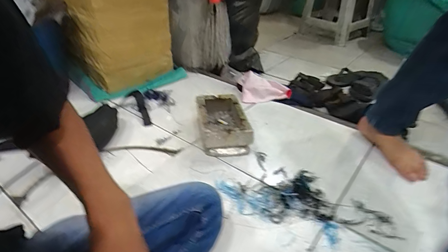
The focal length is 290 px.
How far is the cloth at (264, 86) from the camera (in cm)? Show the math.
Opposite edges: (241, 97), (291, 90)
Physical size ≈ 18.5 cm
Apparent size = √((291 - 241)² + (97 - 90)²) = 50 px
Depth = focal length × physical size / apparent size = 290 × 18.5 / 50 = 107.3 cm
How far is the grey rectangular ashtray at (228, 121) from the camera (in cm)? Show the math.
Opposite edges: (225, 94), (225, 156)
Physical size ≈ 17.8 cm
Apparent size = 156 - 94 = 62 px
Depth = focal length × physical size / apparent size = 290 × 17.8 / 62 = 83.3 cm
